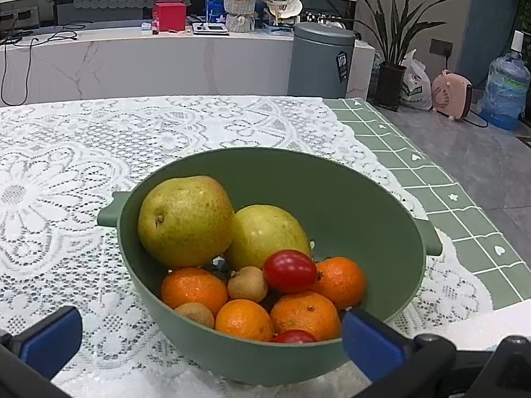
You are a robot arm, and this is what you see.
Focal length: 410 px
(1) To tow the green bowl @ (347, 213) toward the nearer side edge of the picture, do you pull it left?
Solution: no
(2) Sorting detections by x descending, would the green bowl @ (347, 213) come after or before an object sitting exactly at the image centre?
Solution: before
